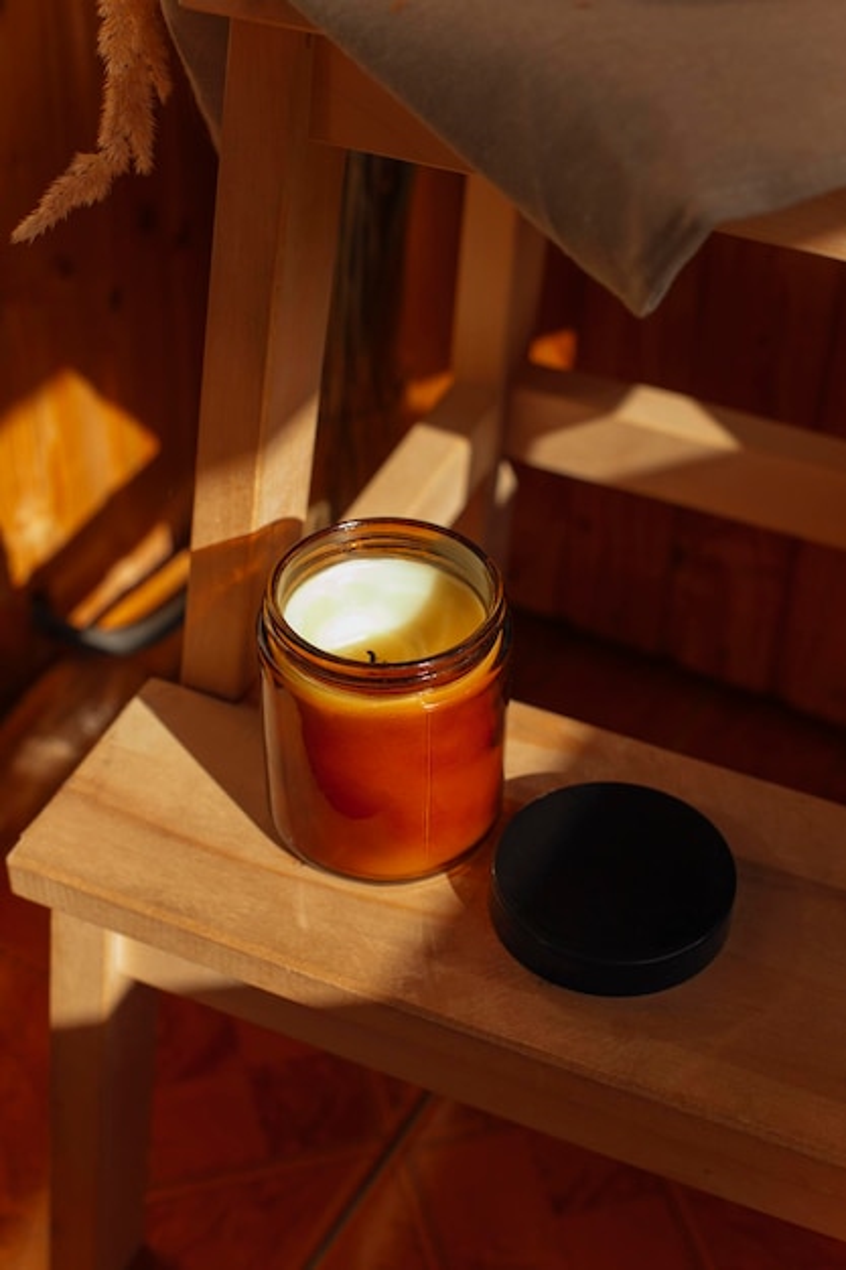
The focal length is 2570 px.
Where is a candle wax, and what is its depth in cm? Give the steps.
Pixel: (384, 609)
Edges: (285, 607), (483, 611)
Size in the image = √((483 - 285)² + (611 - 607)²) = 198 px
Real size ≈ 6.0 cm
Distance from the camera = focal length × real size / size in the image = 2570 × 6.0 / 198 = 77.9 cm
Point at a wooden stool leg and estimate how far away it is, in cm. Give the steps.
Pixel: (256, 349)
Edges: (232, 696), (287, 33)
Size in the image = √((287 - 232)² + (696 - 33)²) = 665 px
Real size ≈ 20.2 cm
Distance from the camera = focal length × real size / size in the image = 2570 × 20.2 / 665 = 78.1 cm
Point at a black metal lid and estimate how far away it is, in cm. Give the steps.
Pixel: (613, 889)
Edges: (491, 877), (733, 899)
Size in the image = √((733 - 491)² + (899 - 877)²) = 243 px
Real size ≈ 7.3 cm
Distance from the camera = focal length × real size / size in the image = 2570 × 7.3 / 243 = 77.2 cm
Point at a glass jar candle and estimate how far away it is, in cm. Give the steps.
Pixel: (384, 698)
Edges: (384, 520), (384, 877)
Size in the image = 877 - 520 = 357 px
Real size ≈ 10.7 cm
Distance from the camera = focal length × real size / size in the image = 2570 × 10.7 / 357 = 77.0 cm
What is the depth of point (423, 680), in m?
0.74
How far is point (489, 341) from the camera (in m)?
1.02
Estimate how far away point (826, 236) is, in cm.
69.1
